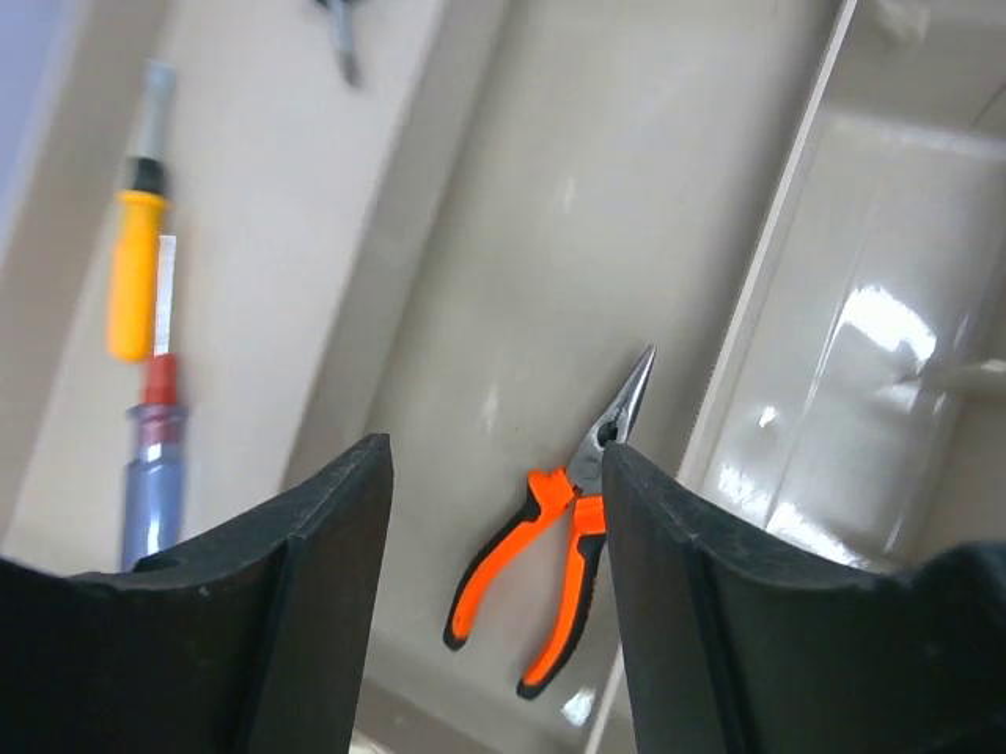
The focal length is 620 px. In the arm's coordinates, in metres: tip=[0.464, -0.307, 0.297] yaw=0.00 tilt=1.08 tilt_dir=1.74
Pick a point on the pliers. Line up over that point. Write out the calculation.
Pliers: pixel (557, 490)
Going straight down, the gripper lands at: (583, 466)
Gap right in the picture ≈ -0.011 m
Gap up in the picture ≈ -0.011 m
Picture right, in the arm's axes = (cos(yaw), sin(yaw)) = (cos(0.00), sin(0.00)) = (1.000, 0.000)
Picture up, in the arm's axes = (-sin(yaw), cos(yaw)) = (0.000, 1.000)
Move = gap right × picture right + gap up × picture up = -0.011 × (1.000, 0.000) + (-0.011) × (0.000, 1.000) = (-0.011, -0.011) m
New position = tip + move = (0.464, -0.307) + (-0.011, -0.011) = (0.453, -0.318) m
Distance to move = √((-0.011)² + (-0.011)²) = 0.016 m
Lined up already (within 0.02 m)? 0.016 < 0.02, so yes
